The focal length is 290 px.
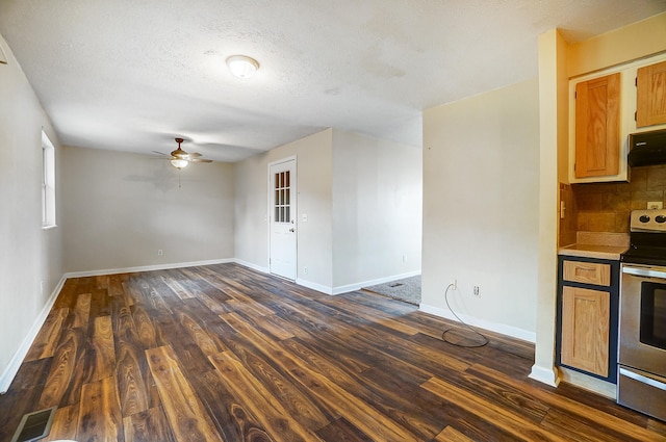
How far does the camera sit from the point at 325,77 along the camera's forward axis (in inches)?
111

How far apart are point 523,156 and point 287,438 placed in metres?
3.06

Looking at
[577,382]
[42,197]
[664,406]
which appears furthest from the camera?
[42,197]

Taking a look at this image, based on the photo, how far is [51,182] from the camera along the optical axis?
176 inches

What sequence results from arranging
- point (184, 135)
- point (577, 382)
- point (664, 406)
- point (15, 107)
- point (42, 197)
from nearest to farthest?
point (664, 406)
point (577, 382)
point (15, 107)
point (42, 197)
point (184, 135)

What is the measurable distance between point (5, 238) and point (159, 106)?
6.82ft

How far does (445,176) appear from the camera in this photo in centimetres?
350

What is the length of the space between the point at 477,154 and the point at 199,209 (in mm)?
6179

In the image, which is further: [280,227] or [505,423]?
[280,227]

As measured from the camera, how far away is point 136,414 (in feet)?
5.93

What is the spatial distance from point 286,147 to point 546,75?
4.15m

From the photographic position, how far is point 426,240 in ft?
12.1

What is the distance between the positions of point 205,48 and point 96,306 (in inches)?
146

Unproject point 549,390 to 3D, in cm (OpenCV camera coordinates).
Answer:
(152, 119, 206)

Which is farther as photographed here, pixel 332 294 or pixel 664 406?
pixel 332 294

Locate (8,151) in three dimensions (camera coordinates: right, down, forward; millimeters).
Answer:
(-2558, -550, 2314)

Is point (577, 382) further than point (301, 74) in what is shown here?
No

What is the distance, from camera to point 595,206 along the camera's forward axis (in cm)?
251

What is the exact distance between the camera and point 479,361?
97.0 inches

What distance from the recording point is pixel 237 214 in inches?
293

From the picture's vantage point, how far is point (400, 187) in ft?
17.7

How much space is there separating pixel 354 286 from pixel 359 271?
0.25 meters

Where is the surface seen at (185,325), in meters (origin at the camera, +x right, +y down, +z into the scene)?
(-1.65, 1.16, 3.28)
